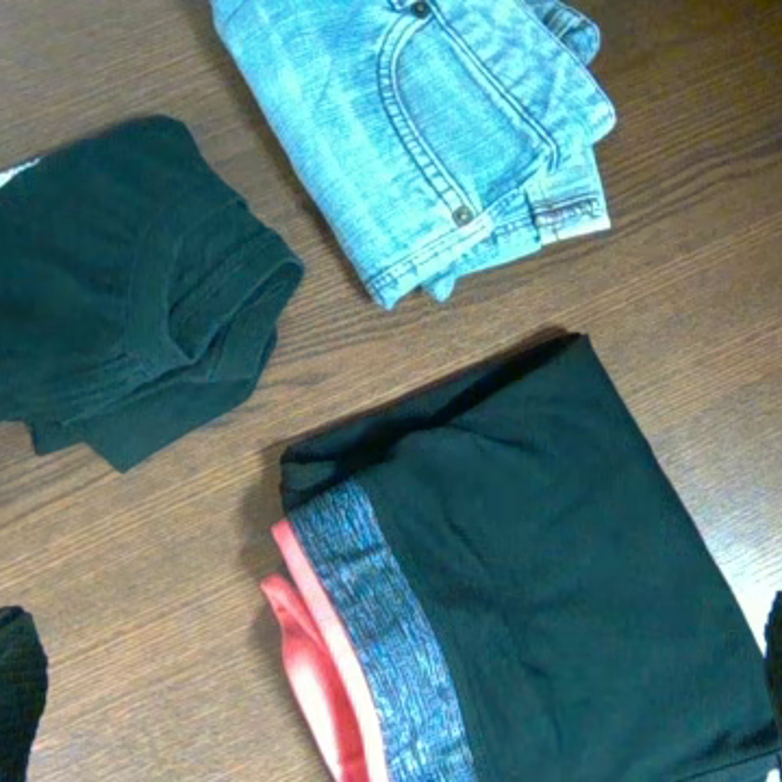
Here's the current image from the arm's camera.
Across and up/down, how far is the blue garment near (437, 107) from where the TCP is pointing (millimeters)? 29 mm right and 53 mm up should do it.
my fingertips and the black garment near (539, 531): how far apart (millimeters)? Approximately 257 mm.
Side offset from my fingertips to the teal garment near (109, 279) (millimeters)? Roughly 129 mm left.
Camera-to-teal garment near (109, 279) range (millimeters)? It's about 337 mm away.
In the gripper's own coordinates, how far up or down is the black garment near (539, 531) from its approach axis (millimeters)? In the gripper frame, the vertical correction needed to align with the black garment near (539, 531) is 131 mm down.
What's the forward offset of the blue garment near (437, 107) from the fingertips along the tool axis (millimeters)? Approximately 306 mm.
